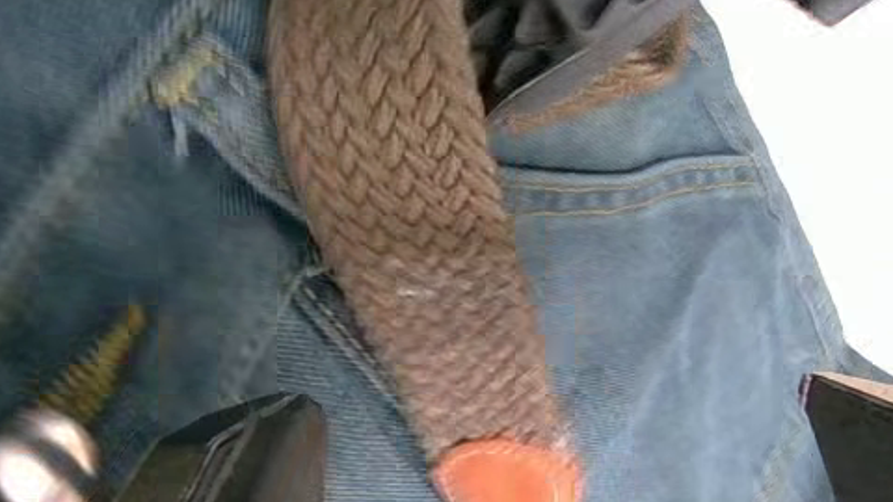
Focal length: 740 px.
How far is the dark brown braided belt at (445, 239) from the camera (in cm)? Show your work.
Actual span ≈ 3.0 cm
Edge pixels: (329, 265), (511, 225)
Span in the image = sqrt((511 - 329)^2 + (265 - 225)^2) = 186 px
Distance = focal length * actual span / span in the image = 740 * 3.0 / 186 = 11.9 cm
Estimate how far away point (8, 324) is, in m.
0.10
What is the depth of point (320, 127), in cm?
10.9
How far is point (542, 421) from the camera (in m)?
0.14
